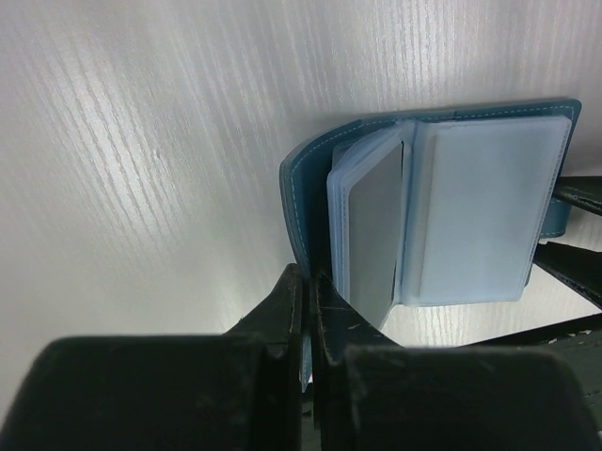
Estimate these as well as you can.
- the grey card at [372, 234] depth (from camera): 13.6 centimetres
- spatial distance the grey card at [372, 234] to the point at [570, 101]: 10.8 centimetres
- farther of the point at [309, 309] and the point at [405, 248]: the point at [405, 248]
- camera depth of the point at [534, 241]: 17.4 centimetres
- range the point at [309, 309] to the point at [291, 88]: 8.9 centimetres
